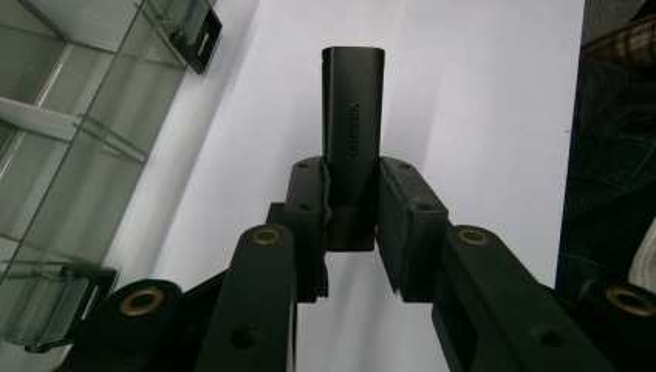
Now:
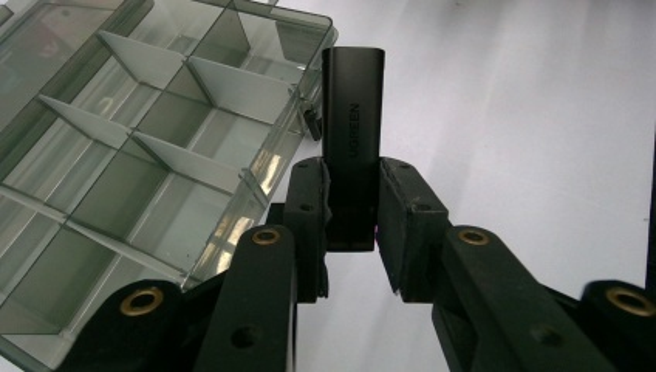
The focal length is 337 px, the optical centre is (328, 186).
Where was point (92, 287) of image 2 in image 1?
out of view
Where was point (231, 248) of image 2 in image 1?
[91, 215]
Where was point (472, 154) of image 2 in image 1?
[385, 74]
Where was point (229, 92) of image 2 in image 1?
[74, 17]
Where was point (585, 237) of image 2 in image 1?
[507, 157]
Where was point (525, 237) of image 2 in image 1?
[444, 164]
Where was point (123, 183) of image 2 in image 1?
out of view
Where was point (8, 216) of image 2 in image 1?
out of view
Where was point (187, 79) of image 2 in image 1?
[3, 0]
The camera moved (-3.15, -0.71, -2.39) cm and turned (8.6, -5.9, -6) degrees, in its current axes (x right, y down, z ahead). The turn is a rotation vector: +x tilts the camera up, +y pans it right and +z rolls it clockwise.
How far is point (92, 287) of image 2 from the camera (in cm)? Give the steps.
In image 1: out of view, so can't triangulate
Depth by eye ≈ 16.8 cm
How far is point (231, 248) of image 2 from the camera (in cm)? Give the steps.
In image 1: (91, 215)
Lens distortion: small
With the camera's turn undone = (91, 215) rotated by (-8.6, 5.9, 6) degrees = (132, 241)
Shift in x = 132 - 231 = -99 px
Pixels from centre = 132 - 328 = -196 px
Depth = (focal length · move right - pixels from centre · move ahead) / shift = (337 · (-3.15) - (-196) · (-2.39)) / (-99) = (-1061.55 - 468.44) / (-99) = -1529.99 / (-99) = 15.5 cm
